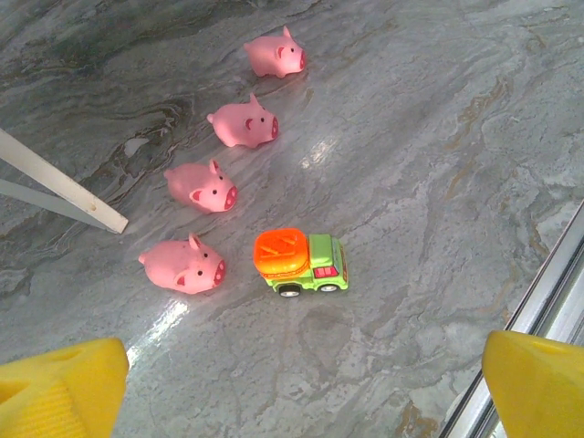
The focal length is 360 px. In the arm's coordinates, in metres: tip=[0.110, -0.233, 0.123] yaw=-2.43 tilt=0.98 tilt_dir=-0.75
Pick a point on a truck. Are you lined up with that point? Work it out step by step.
Truck: at (301, 263)
Where the gripper would land, going straight down: (334, 390)
Error right in the picture ≈ -0.011 m
Error up in the picture ≈ 0.057 m
Picture right, in the arm's axes = (cos(yaw), sin(yaw)) = (cos(-2.43), sin(-2.43)) = (-0.757, -0.653)
Picture up, in the arm's axes = (-sin(yaw), cos(yaw)) = (0.653, -0.757)
Move = error right × picture right + error up × picture up = -0.011 × (-0.757, -0.653) + 0.057 × (0.653, -0.757) = (0.046, -0.036) m
Goal = tip + move = (0.110, -0.233) + (0.046, -0.036) = (0.156, -0.269) m
Distance to move = √(0.046² + (-0.036)²) = 0.058 m
Lined up (within 0.02 m)? 0.058 ≥ 0.02, so no
